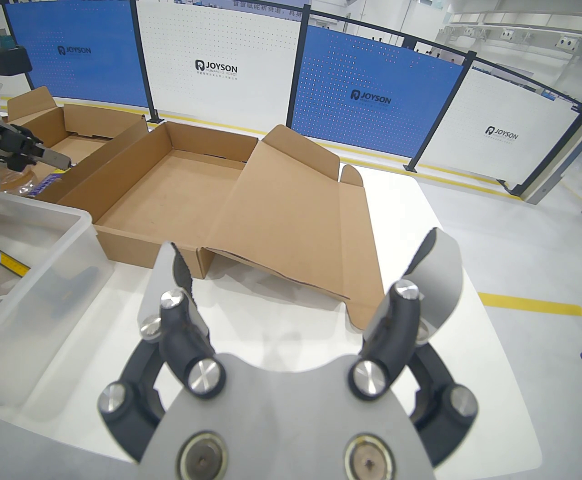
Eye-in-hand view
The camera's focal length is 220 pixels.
1. Which is farther from the spot the photo was taken from, pixel (316, 156) or pixel (218, 272)?
Pixel (316, 156).
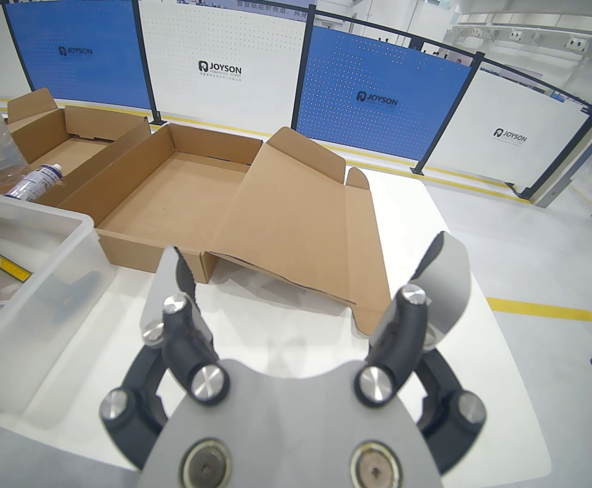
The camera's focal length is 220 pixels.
2. Which is farther from the spot the photo was taken from, pixel (157, 63) or pixel (87, 257)?
Pixel (157, 63).
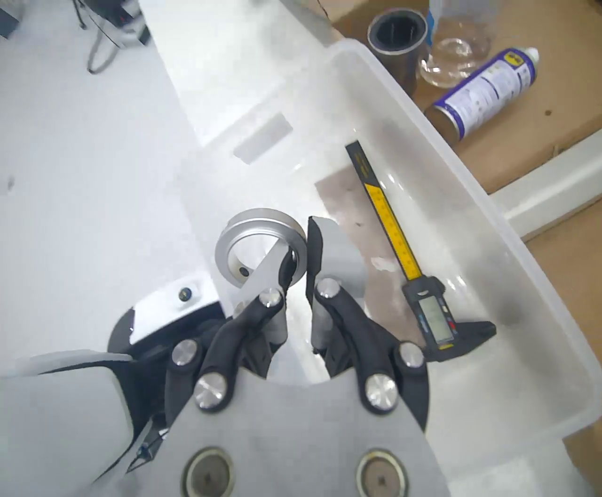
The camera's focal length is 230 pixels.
3. Which is farther from the spot the photo was taken from, pixel (343, 280) or pixel (120, 373)?
Pixel (120, 373).
